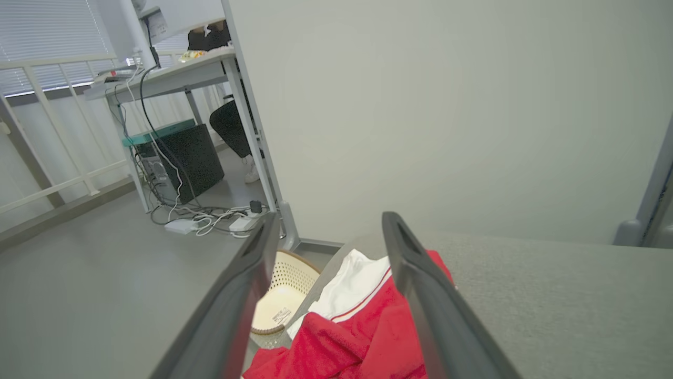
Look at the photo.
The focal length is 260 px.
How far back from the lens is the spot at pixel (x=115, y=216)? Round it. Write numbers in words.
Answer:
sixty-five inches
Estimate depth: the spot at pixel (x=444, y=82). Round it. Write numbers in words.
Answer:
twenty-four inches
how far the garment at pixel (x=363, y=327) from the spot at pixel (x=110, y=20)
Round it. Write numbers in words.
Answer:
sixty-three inches
